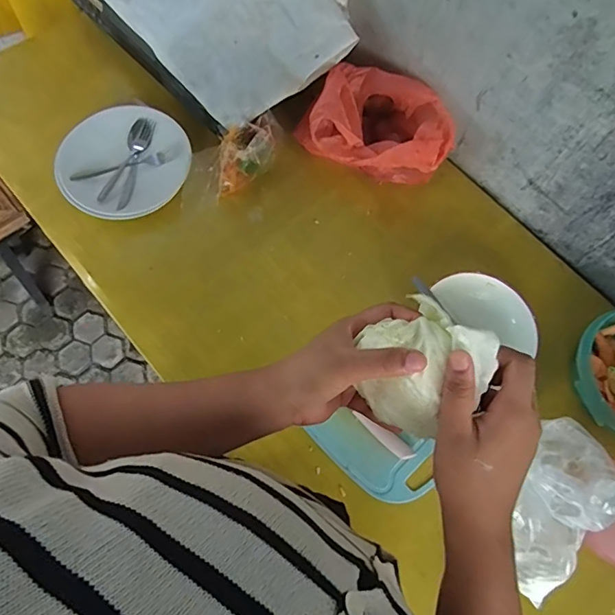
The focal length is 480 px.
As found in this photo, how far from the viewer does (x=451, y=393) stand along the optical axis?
0.332 meters

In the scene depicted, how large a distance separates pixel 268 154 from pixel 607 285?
0.576m

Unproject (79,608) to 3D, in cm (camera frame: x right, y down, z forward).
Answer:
(-8.6, 11.3, 18.2)

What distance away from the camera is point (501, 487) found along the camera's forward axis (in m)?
0.328

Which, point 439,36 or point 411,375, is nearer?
point 411,375

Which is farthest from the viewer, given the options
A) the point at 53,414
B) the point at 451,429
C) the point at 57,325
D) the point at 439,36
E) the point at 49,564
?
the point at 57,325

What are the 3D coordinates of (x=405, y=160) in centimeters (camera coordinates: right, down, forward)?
(15.3, -22.8, 74.8)

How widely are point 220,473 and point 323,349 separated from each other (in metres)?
0.122

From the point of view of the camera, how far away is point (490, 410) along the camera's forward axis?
34.0 cm

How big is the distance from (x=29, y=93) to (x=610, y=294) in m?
1.020

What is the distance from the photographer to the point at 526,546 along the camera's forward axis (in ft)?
1.902

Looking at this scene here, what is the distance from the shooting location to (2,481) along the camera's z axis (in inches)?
8.24

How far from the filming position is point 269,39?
2.451ft

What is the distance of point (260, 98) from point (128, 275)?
33.8 centimetres

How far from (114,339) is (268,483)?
1291 millimetres

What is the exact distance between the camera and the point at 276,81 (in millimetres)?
741

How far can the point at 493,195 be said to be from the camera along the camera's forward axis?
2.748ft

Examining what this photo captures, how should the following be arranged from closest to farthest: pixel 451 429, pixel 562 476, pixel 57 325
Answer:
pixel 451 429, pixel 562 476, pixel 57 325

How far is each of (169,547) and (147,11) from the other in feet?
2.584

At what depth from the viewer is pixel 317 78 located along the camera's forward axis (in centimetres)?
76.8

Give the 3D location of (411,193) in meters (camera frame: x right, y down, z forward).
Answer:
(0.174, -0.190, 0.808)

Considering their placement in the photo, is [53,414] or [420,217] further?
[420,217]

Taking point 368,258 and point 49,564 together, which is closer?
point 49,564
